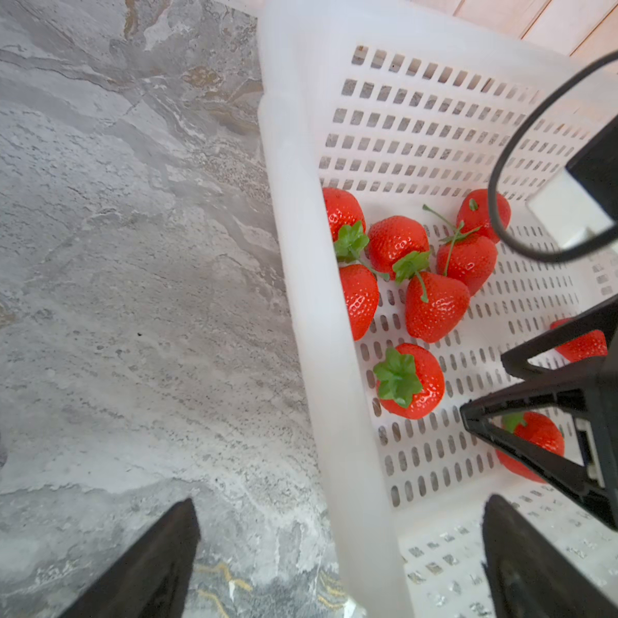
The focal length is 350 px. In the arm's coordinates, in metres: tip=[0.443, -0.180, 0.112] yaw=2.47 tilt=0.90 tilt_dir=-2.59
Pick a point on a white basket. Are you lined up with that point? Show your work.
White basket: pixel (400, 93)
Going straight down, the gripper lands at: (339, 512)
Gap right in the picture ≈ 0.037 m
Gap up in the picture ≈ 0.174 m
Picture right, in the arm's axes = (cos(yaw), sin(yaw)) = (cos(2.47), sin(2.47)) = (-0.783, 0.622)
Picture up, in the arm's axes = (-sin(yaw), cos(yaw)) = (-0.622, -0.783)
Move = gap right · picture right + gap up · picture up = 0.037 · (-0.783, 0.622) + 0.174 · (-0.622, -0.783) = (-0.137, -0.113) m
Target = tip + move = (0.443, -0.180) + (-0.137, -0.113) = (0.306, -0.293) m
Distance to move = √((-0.137)² + (-0.113)²) = 0.178 m
Lined up (within 0.02 m)? 0.178 ≥ 0.02, so no
